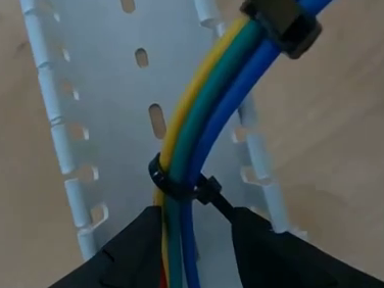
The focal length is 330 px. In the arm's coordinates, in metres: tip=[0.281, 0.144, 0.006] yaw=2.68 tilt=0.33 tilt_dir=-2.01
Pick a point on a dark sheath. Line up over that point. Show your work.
Dark sheath: pixel (281, 19)
Going straight down, the gripper lands at: (199, 218)
Gap right in the picture ≈ 0.011 m
Gap up in the picture ≈ 0.046 m
Picture right, in the arm's axes = (cos(yaw), sin(yaw)) = (cos(2.68), sin(2.68)) = (-0.895, 0.445)
Picture up, in the arm's axes = (-sin(yaw), cos(yaw)) = (-0.445, -0.895)
Move = gap right × picture right + gap up × picture up = 0.011 × (-0.895, 0.445) + 0.046 × (-0.445, -0.895) = (-0.030, -0.036) m
Goal = tip + move = (0.281, 0.144) + (-0.030, -0.036) = (0.251, 0.108) m
Length of the move = √((-0.030)² + (-0.036)²) = 0.047 m
Already lined up (within 0.02 m)? 0.047 ≥ 0.02, so no
